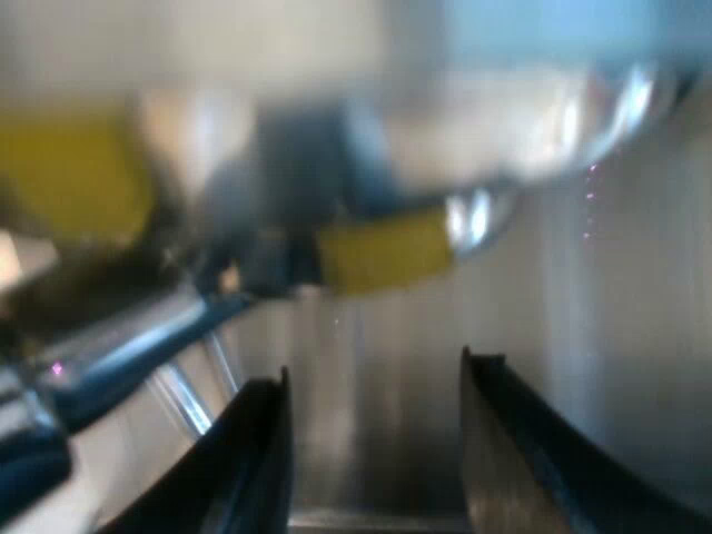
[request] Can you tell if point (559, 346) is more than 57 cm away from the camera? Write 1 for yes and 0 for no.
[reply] 0
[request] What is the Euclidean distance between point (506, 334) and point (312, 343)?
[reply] 9.3 cm
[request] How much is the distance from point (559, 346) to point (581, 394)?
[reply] 2.3 cm
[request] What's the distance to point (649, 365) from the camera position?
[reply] 30.5 cm
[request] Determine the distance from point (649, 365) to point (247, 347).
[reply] 18.6 cm
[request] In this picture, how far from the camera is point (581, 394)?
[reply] 30.5 cm
